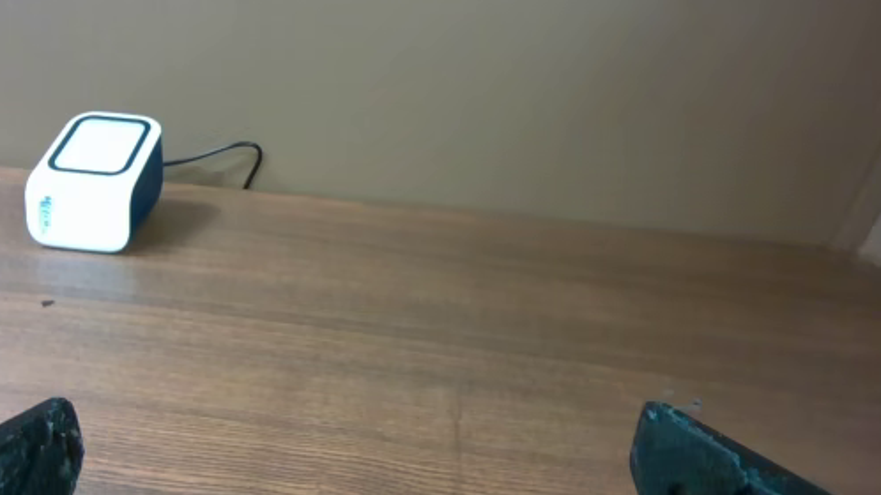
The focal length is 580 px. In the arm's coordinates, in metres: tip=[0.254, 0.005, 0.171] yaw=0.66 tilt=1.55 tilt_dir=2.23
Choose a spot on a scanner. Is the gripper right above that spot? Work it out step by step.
Scanner: at (94, 181)
Going straight down, the gripper lands: below the picture
Gap right in the picture ≈ -0.210 m
Gap up in the picture ≈ 0.368 m
Picture right, in the arm's axes = (cos(yaw), sin(yaw)) = (cos(0.66), sin(0.66)) = (0.790, 0.613)
Picture up, in the arm's axes = (-sin(yaw), cos(yaw)) = (-0.613, 0.790)
Move = gap right × picture right + gap up × picture up = -0.210 × (0.790, 0.613) + 0.368 × (-0.613, 0.790) = (-0.391, 0.162) m
New position = tip + move = (0.254, 0.005) + (-0.391, 0.162) = (-0.137, 0.167) m
Length of the move = √((-0.391)² + 0.162²) = 0.423 m
Lined up (within 0.02 m)? 0.423 ≥ 0.02, so no
